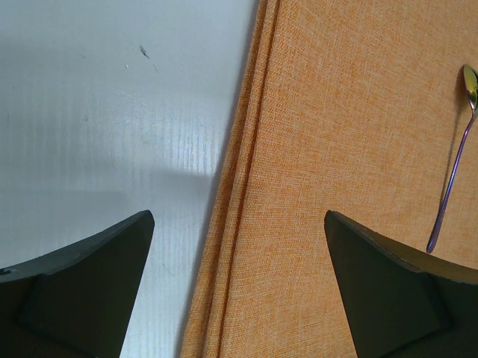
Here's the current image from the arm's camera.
forward reach from the fingertips to the iridescent spoon at (467,72)	19.9 centimetres
the iridescent spoon at (467,72) left-right offset relative to the gripper	right: 23.7 centimetres
